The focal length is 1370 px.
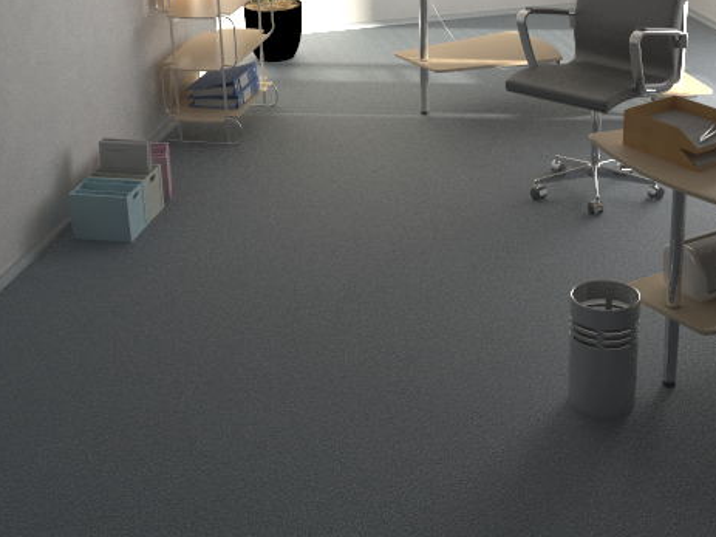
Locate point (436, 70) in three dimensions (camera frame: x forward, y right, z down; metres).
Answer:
(6.54, 0.38, -0.95)

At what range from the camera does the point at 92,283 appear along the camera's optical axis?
5172mm

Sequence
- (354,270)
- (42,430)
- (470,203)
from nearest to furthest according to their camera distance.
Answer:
(42,430) < (354,270) < (470,203)

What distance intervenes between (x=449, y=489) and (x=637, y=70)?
7.10 ft

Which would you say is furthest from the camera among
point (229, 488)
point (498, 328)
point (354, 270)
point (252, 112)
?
point (252, 112)

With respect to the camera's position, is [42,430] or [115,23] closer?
[42,430]

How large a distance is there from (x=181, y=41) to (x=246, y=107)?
0.56 meters

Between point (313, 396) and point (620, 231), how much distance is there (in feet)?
5.54

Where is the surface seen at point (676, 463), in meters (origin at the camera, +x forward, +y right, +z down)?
(3.95, 0.91, 0.56)

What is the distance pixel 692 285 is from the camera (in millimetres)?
4227

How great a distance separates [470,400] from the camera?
431cm

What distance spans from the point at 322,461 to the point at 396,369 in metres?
0.58

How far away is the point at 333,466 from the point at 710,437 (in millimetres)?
1119

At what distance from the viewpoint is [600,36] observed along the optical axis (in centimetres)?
574

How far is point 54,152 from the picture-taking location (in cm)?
555

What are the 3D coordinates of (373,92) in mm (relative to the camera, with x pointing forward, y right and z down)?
(7163, 81, -927)

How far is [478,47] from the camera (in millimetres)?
6867

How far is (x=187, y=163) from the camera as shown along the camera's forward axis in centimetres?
629

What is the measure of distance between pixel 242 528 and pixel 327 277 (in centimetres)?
155

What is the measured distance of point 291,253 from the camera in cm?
536

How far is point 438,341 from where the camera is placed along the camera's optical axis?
15.3 feet
